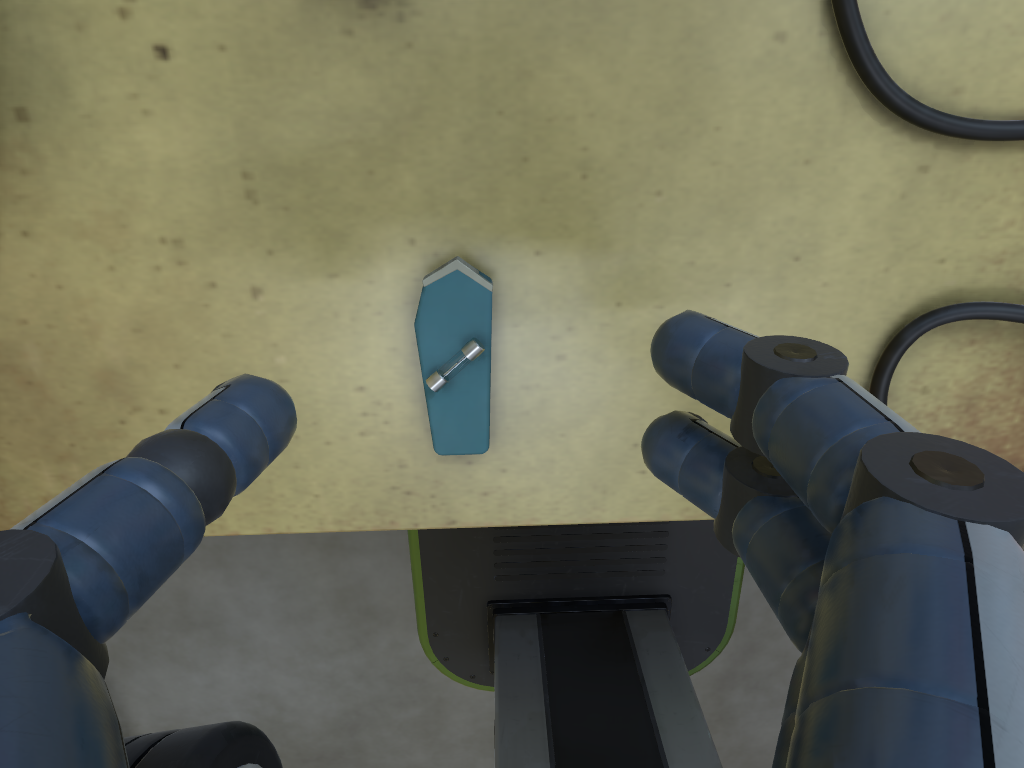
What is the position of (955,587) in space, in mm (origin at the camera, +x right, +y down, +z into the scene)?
(39, 18, 53)

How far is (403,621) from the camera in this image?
1.211 metres

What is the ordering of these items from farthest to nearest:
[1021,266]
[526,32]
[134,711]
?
1. [134,711]
2. [1021,266]
3. [526,32]

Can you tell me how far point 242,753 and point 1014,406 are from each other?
0.316 metres

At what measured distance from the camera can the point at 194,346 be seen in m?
0.188

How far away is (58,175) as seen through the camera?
16.8 cm

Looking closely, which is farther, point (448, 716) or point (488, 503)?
point (448, 716)

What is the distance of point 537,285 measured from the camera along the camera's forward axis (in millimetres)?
184

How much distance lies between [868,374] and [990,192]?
0.203 feet

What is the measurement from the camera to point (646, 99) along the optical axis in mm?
165

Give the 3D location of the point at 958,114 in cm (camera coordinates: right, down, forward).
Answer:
(12.5, -7.5, 16.9)

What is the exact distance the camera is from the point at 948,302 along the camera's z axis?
0.623ft

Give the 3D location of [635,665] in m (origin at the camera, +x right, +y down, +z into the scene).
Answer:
(0.158, 0.360, 0.772)

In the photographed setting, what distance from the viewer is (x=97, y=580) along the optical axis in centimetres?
7.9

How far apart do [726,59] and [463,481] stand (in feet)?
0.492

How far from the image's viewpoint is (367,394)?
0.643 feet

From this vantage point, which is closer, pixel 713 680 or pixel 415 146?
pixel 415 146

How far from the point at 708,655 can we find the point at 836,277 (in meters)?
0.886

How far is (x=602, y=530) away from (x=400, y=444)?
0.672m

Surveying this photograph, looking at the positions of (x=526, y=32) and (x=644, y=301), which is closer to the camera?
(x=526, y=32)

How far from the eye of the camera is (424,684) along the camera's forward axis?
1.278 m

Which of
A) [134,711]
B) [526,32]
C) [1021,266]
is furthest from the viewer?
[134,711]

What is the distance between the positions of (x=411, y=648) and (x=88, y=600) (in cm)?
127.9
